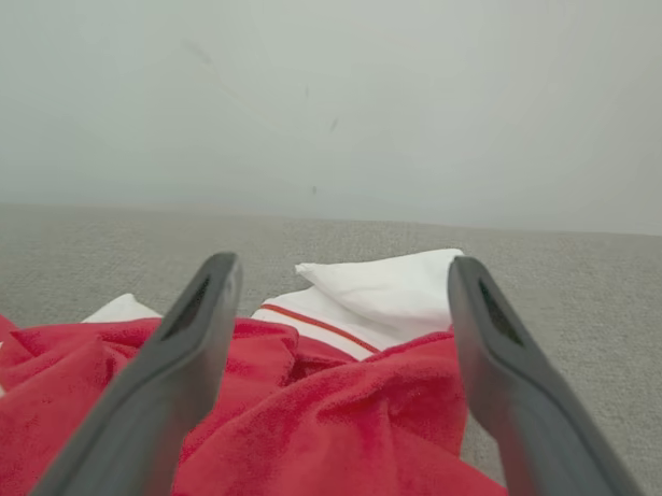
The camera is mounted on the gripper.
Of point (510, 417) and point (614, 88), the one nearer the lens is point (510, 417).
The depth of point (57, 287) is 0.326 m.
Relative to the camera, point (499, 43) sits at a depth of 0.554 m.
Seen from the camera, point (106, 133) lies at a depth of 0.683 m.
